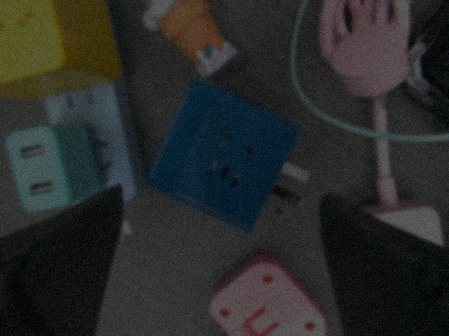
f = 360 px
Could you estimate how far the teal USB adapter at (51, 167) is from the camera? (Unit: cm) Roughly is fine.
17 cm

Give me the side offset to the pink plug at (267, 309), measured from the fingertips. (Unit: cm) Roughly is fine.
3 cm to the right

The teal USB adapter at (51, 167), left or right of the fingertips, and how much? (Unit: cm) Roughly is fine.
8 cm to the left

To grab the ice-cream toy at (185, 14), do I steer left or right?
left

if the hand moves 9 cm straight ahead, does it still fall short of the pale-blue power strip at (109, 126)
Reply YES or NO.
NO

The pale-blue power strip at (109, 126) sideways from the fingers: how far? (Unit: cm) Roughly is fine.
7 cm to the left

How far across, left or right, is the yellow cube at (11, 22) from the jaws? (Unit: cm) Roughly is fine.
9 cm to the left

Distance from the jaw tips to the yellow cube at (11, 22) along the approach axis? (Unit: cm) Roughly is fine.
6 cm

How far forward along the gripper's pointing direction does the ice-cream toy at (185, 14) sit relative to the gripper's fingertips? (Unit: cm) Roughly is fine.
10 cm

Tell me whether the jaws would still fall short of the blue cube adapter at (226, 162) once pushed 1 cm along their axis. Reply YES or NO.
YES

